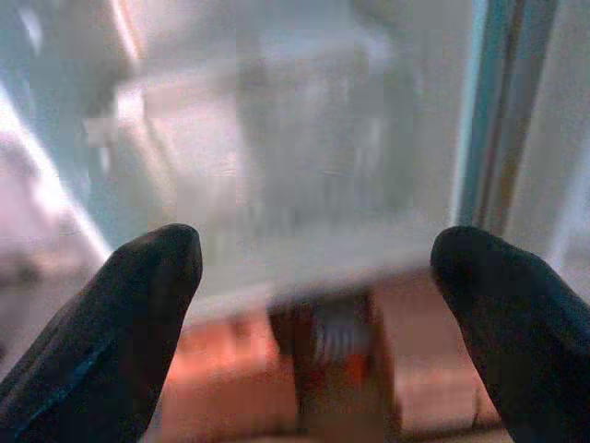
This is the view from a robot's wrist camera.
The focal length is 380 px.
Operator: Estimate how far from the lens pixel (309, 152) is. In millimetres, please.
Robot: 396 mm
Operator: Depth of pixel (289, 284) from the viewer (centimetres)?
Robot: 41.7 cm
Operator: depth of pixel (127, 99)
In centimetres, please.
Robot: 31.2 cm
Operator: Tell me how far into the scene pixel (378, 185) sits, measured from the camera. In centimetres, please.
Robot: 42.0 cm
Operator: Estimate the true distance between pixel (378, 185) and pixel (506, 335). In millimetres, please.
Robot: 357 mm
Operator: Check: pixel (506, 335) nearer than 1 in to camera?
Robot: Nope
